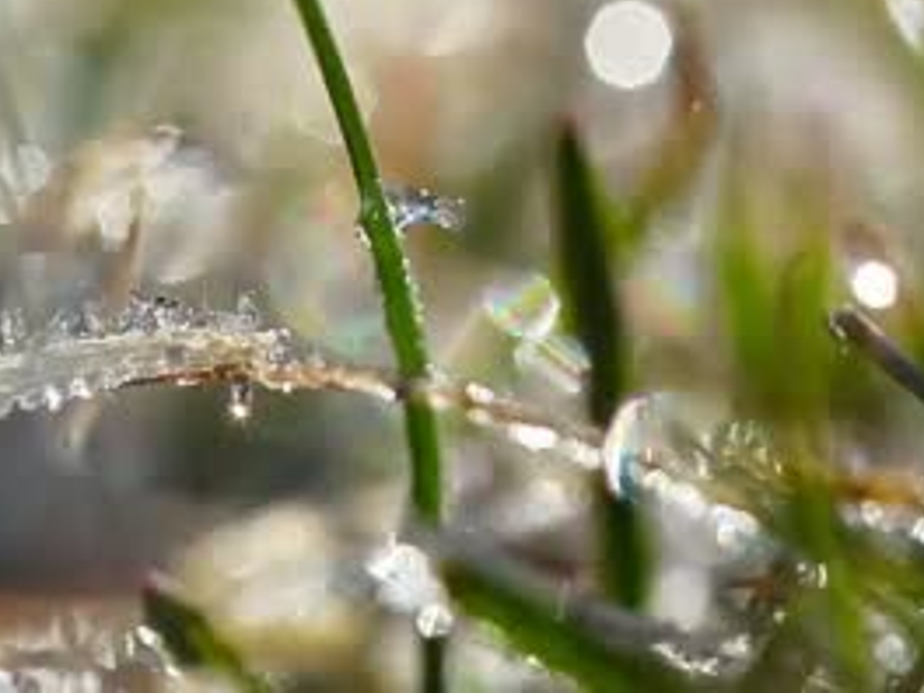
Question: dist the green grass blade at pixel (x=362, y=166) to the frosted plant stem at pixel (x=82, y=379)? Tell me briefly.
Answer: Just about 0.012 m.

